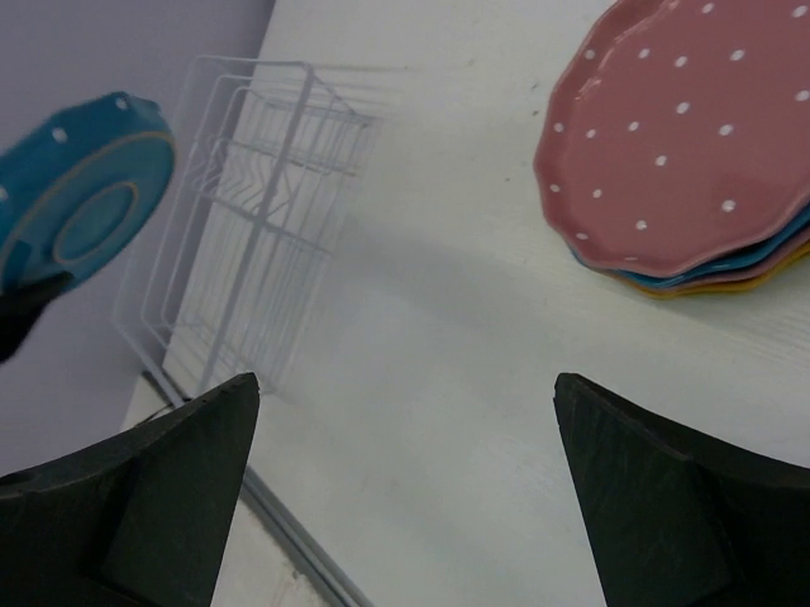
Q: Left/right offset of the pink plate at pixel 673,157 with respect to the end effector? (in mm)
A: 154 mm to the right
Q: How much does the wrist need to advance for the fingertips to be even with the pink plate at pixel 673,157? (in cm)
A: 17.0 cm
